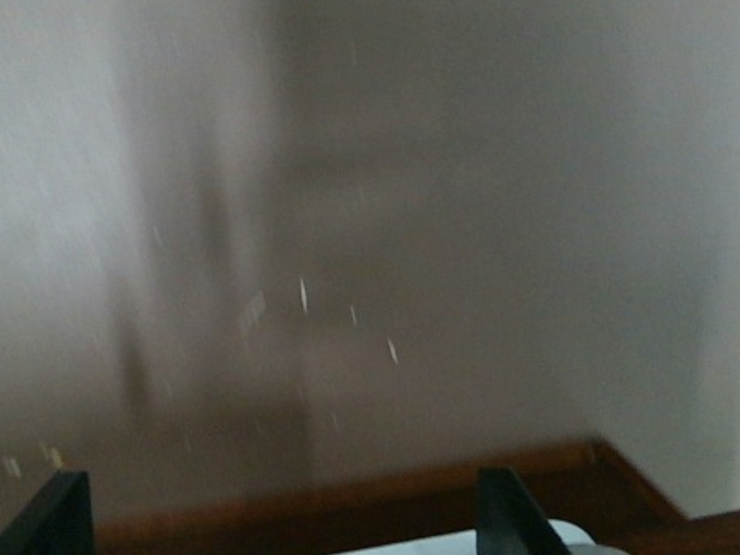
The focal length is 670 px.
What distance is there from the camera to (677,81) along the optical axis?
0.950 feet

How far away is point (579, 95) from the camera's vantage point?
28.2 centimetres

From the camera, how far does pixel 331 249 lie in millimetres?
280

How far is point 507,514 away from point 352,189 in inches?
6.61

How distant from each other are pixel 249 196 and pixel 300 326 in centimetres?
6.1

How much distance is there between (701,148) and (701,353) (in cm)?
10.2

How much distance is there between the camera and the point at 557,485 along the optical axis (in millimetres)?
310

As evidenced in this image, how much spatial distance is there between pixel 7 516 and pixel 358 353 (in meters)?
0.169

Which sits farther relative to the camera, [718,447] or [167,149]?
[718,447]

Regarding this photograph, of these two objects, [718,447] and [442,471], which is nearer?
[442,471]

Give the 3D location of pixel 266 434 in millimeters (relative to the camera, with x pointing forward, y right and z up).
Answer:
(299, -47, -70)

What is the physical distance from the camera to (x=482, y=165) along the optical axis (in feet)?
0.926

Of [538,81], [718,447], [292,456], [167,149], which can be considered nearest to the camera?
[167,149]

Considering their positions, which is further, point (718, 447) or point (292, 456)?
point (718, 447)

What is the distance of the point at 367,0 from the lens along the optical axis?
252 millimetres

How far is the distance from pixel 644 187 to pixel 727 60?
64mm

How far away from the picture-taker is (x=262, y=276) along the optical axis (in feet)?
0.909

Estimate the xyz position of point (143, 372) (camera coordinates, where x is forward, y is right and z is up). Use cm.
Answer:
(27.8, -9.6, -4.0)

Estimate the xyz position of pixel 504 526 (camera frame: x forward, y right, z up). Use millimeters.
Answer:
(132, 26, -48)

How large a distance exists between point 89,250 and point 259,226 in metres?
0.068

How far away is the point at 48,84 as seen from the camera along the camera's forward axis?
235 millimetres

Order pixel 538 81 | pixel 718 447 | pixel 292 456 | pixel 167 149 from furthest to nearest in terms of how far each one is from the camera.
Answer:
pixel 718 447 → pixel 292 456 → pixel 538 81 → pixel 167 149

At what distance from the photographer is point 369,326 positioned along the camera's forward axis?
29.5 cm
